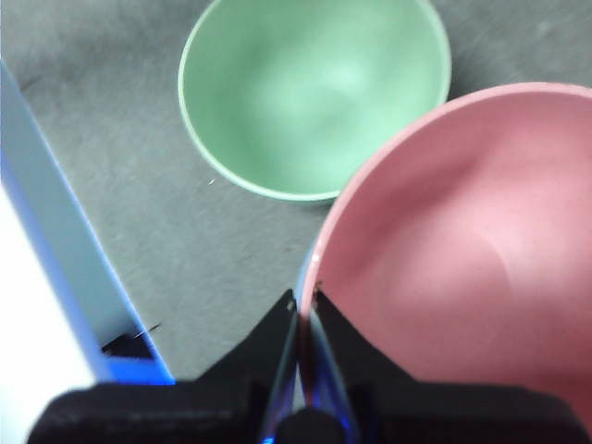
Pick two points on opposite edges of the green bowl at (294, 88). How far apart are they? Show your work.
True size ≈ 14.4 cm
Edges: (179, 100), (444, 100)
Apparent size = 444 - 179 = 265 px
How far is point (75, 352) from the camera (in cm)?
28.0
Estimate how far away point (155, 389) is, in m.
0.057
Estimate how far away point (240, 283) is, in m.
0.277
